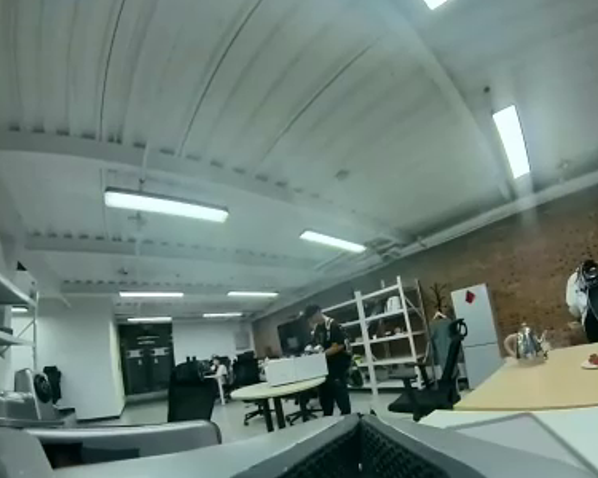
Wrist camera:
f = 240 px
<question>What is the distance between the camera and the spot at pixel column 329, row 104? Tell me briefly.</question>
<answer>Maybe 1.91 metres.</answer>
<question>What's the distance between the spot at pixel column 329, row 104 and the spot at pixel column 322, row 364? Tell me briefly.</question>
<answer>Approximately 2.42 metres.</answer>
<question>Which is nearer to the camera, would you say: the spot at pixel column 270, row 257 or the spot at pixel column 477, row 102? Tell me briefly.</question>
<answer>The spot at pixel column 477, row 102 sits closer.</answer>
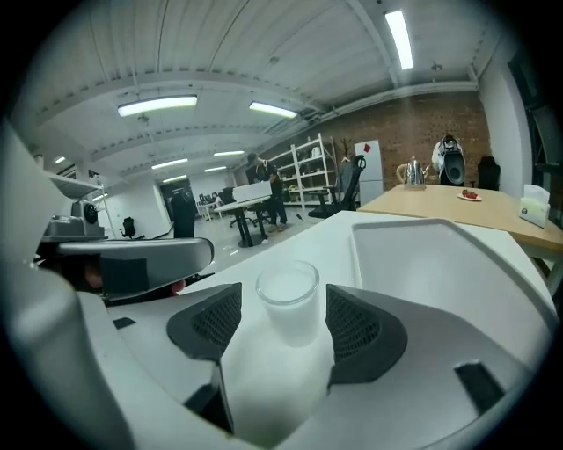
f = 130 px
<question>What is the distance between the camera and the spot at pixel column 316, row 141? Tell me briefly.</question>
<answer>Maybe 3.01 metres.</answer>
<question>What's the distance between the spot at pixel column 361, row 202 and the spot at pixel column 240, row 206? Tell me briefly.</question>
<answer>Approximately 2.58 metres.</answer>
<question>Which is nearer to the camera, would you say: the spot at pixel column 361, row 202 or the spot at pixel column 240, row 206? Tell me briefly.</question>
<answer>The spot at pixel column 240, row 206 sits closer.</answer>
